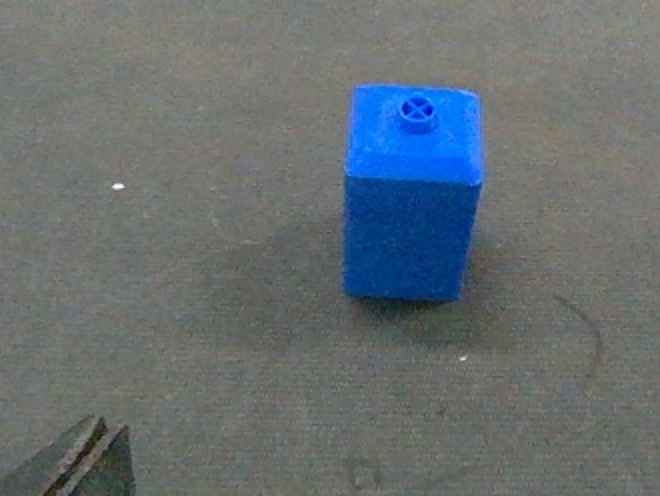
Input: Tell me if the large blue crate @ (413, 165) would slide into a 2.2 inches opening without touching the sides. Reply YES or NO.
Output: YES
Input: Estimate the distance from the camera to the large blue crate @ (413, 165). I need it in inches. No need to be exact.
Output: 10
